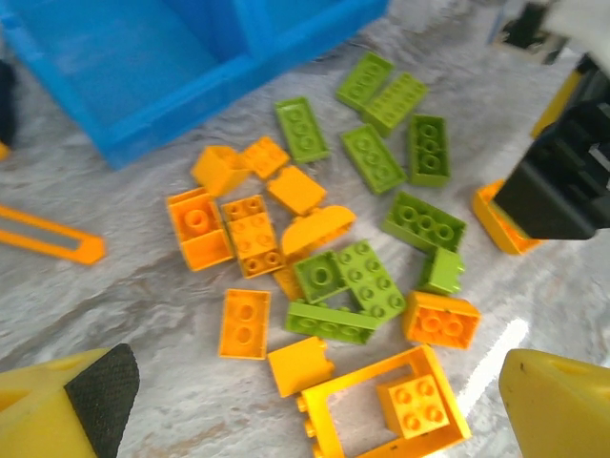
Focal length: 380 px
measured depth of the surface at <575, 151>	19.5 centimeters
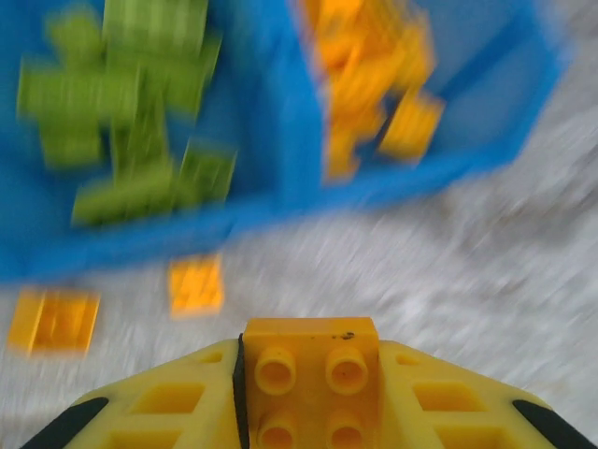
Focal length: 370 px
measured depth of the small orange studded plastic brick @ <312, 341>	8.3 centimeters
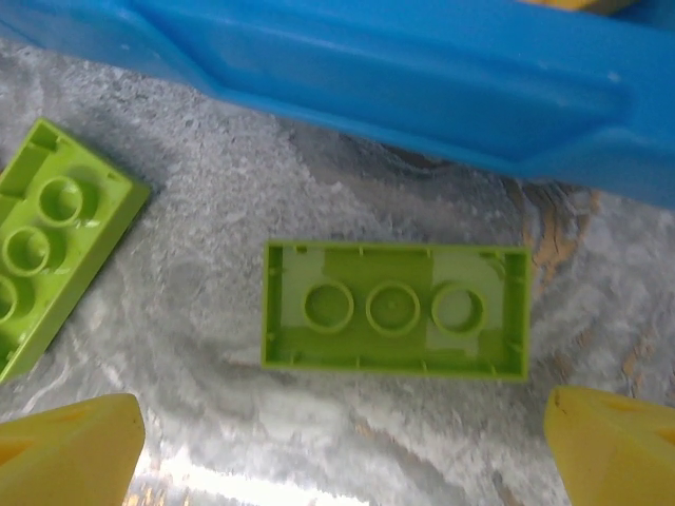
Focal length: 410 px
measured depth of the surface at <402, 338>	10.2 centimeters
